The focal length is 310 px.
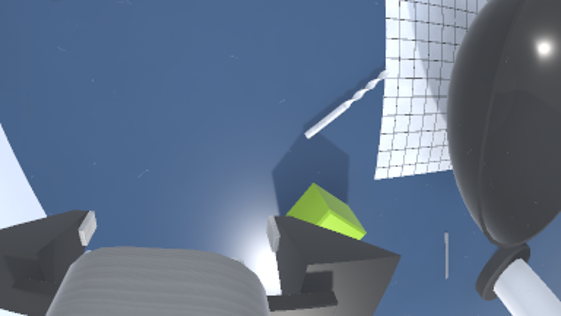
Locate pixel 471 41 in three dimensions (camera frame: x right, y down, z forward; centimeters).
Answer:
(11.0, -6.2, 14.5)

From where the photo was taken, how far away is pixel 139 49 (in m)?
0.15

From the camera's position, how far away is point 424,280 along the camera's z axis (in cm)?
29.5

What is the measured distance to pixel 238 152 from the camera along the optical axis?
194mm

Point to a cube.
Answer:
(325, 214)

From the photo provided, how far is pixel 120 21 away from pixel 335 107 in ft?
0.46

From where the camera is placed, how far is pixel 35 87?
0.15m

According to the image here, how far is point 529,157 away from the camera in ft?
0.73

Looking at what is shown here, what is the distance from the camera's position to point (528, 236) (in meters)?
0.19

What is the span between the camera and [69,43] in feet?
0.47

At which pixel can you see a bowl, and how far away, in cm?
(526, 104), 22.3 cm

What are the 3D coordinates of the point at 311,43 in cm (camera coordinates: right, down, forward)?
(2.1, -6.7, 17.6)

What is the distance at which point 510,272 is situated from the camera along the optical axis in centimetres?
29.7
